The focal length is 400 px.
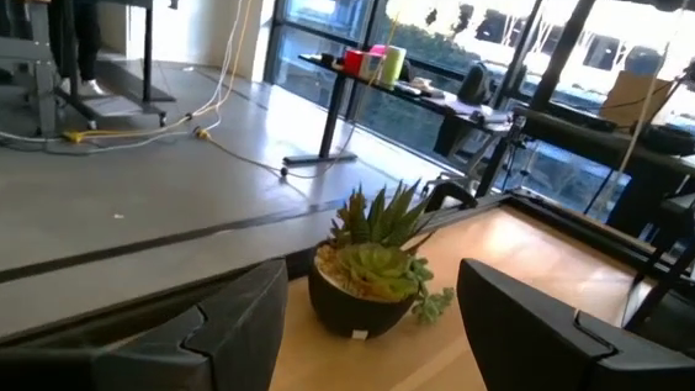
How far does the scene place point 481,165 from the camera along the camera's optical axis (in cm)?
279.3

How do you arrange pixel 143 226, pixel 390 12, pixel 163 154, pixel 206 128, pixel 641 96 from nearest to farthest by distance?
pixel 641 96 → pixel 143 226 → pixel 163 154 → pixel 206 128 → pixel 390 12

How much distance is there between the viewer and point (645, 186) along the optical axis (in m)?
0.909

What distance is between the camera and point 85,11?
277.7cm

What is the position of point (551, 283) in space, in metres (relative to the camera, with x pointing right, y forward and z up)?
(0.277, 0.542, -0.119)

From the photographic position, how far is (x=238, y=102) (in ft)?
13.858

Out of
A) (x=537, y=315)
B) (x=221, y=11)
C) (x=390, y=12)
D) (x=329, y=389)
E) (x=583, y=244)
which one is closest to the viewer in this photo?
(x=537, y=315)

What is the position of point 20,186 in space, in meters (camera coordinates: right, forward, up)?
(-1.589, 1.880, 0.042)

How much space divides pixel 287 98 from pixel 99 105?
8.164 feet

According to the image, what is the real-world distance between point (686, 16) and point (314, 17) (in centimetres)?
443.2

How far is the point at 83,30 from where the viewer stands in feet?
9.277

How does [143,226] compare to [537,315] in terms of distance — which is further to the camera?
[143,226]

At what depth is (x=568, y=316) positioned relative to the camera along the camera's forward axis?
7.3 cm

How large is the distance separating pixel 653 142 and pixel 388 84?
64.26 inches

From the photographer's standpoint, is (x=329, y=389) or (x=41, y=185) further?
(x=41, y=185)

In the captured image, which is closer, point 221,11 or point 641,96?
point 641,96

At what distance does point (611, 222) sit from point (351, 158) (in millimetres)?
2627

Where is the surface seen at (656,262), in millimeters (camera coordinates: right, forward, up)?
(486, 629, -105)

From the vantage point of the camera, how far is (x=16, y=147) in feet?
7.276

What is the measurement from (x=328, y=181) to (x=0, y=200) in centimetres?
185.0

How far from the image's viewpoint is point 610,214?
97.2cm

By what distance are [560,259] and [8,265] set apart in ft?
5.816

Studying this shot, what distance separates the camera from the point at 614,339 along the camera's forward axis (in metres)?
0.064
